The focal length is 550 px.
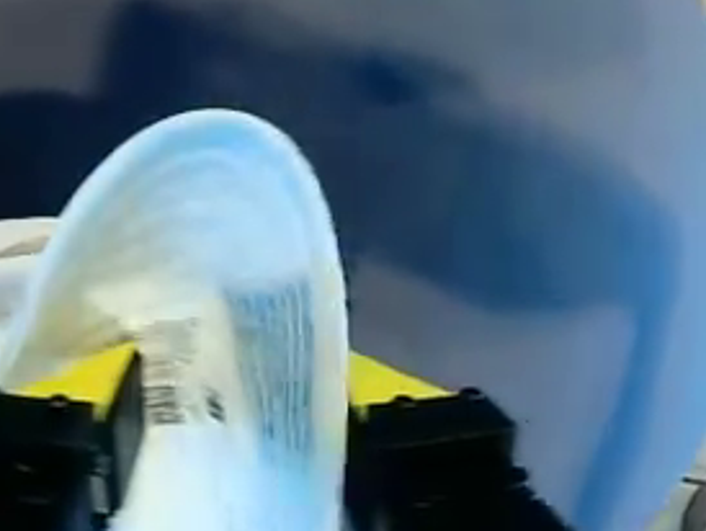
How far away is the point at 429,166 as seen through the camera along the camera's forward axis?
229 millimetres

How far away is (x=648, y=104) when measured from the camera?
0.392 meters

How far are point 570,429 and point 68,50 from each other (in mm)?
353

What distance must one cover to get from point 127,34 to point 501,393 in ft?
0.795

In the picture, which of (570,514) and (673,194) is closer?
(570,514)

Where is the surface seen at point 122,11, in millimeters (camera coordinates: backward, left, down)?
(-145, 71, -79)

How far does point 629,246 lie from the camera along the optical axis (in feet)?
1.209

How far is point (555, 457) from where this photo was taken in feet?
1.070

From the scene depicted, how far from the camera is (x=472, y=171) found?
0.248 meters

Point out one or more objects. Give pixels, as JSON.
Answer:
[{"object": "tongue", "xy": [225, 264]}]

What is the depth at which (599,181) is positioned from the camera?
330 millimetres

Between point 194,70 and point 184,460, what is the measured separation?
11.9 cm

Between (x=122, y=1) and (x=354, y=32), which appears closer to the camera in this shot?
(x=122, y=1)

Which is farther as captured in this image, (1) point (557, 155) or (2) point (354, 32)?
(1) point (557, 155)

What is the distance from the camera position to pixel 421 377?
23.7 centimetres

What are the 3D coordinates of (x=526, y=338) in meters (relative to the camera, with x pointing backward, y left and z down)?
(-0.286, -0.096, 0.043)

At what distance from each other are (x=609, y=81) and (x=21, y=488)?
1.294 feet

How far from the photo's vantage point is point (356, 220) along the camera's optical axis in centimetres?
20.7
